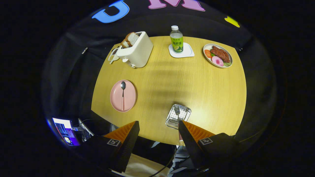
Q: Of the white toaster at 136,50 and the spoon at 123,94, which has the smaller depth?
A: white toaster
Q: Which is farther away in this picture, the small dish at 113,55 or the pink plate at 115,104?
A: small dish
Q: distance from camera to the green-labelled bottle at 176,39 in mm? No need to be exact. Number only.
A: 291
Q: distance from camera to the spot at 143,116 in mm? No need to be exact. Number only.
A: 408
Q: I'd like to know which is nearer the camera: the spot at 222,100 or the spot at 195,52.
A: spot at 222,100
